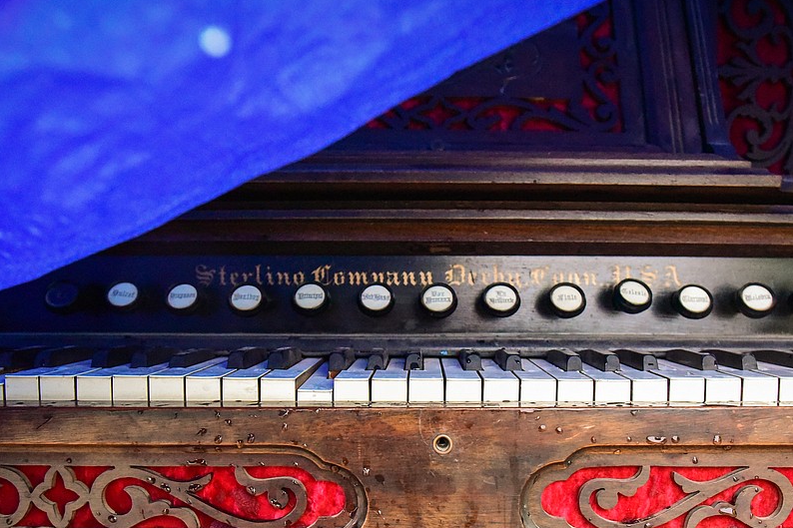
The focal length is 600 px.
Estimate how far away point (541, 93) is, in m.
0.514
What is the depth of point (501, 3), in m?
0.295
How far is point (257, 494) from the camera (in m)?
0.394
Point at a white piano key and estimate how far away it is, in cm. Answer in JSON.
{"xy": [699, 385], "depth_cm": 37.8}
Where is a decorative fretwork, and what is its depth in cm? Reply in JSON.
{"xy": [532, 85], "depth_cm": 51.4}
